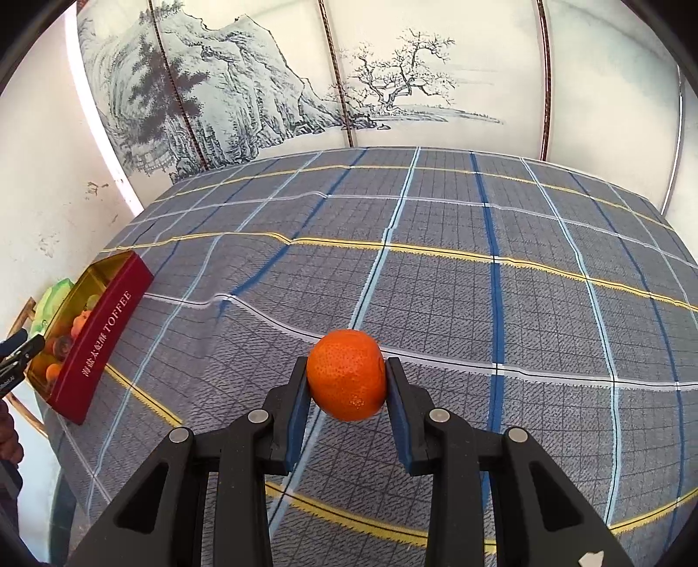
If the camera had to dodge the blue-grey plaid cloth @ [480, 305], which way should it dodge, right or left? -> Left.
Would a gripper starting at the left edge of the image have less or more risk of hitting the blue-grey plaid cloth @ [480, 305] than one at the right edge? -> Less.
